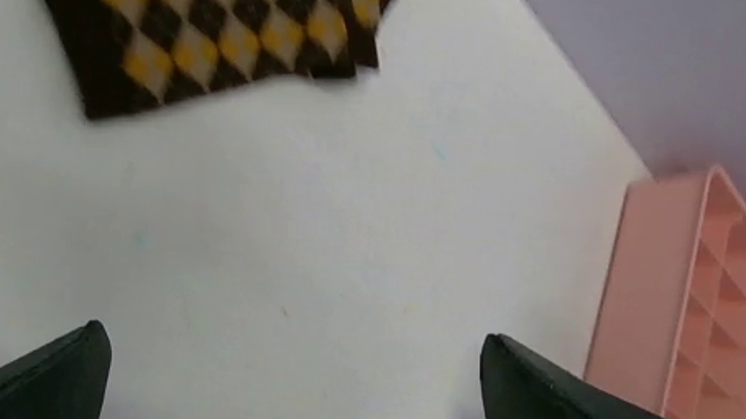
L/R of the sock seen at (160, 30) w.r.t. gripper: left
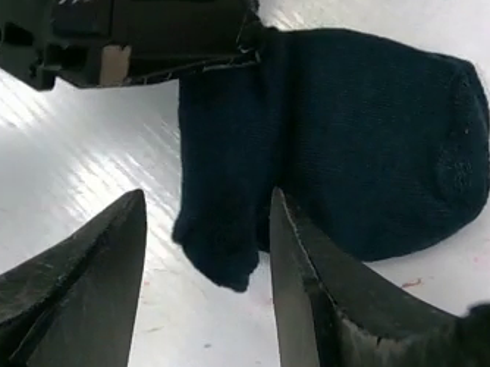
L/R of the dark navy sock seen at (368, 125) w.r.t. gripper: right
